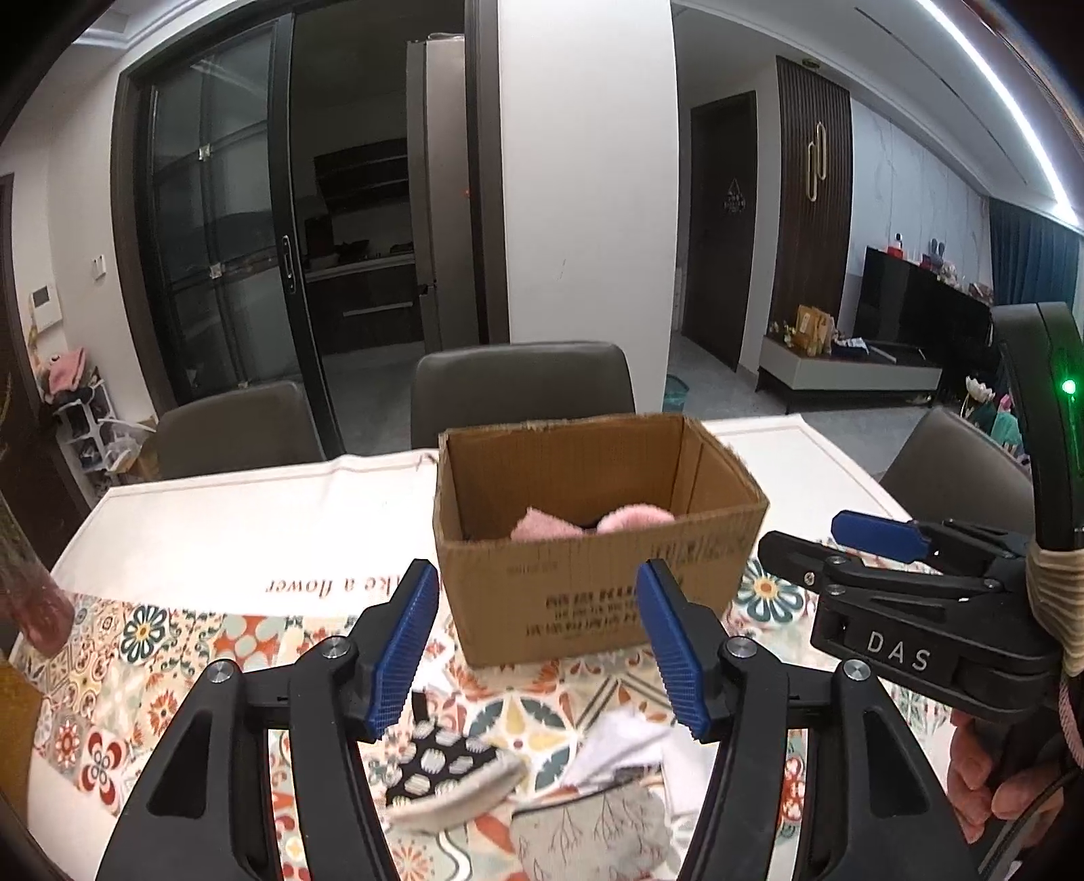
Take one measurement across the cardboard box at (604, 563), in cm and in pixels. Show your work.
True span ≈ 20.5 cm
Edges: (591, 419), (612, 648)
Apparent span = sqrt((612 - 591)^2 + (648 - 419)^2) = 230 px
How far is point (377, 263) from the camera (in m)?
2.839
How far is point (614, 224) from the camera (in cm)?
120.7
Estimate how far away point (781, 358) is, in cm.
218.0
